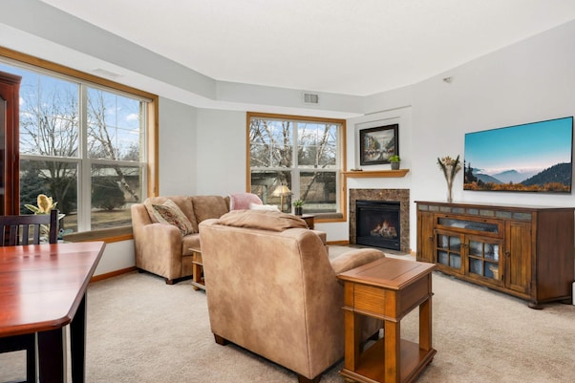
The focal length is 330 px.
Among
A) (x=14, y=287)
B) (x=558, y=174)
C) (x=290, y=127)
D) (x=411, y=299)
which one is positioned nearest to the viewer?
(x=14, y=287)

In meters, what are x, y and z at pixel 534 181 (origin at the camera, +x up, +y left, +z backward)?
(0.10, -2.61, -3.42)

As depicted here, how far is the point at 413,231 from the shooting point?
522 centimetres

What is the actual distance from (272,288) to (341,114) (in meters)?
4.56

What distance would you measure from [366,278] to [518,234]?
229cm

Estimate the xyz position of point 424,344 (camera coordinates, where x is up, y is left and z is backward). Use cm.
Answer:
(-94, -85, -202)

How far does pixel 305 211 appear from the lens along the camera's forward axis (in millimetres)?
6054

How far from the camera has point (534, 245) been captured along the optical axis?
294 centimetres

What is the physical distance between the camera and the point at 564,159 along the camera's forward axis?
10.3 feet

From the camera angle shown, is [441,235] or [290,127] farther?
[290,127]

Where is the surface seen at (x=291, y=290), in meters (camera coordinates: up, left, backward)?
(-0.52, -0.02, -1.71)

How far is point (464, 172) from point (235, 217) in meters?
3.41

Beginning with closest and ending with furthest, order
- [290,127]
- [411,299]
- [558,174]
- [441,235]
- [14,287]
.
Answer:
[14,287]
[411,299]
[558,174]
[441,235]
[290,127]

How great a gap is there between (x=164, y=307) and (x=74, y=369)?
1.55 metres

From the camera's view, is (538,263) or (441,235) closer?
(538,263)

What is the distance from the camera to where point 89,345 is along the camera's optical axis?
2282mm

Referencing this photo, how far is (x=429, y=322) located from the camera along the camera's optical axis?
203cm

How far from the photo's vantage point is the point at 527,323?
2.64 metres

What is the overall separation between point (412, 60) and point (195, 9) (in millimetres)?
2715

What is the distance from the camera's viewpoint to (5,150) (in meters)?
2.45

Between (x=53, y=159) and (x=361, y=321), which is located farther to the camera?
(x=53, y=159)

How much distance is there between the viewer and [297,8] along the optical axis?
9.46 ft

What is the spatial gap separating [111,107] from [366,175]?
4029mm
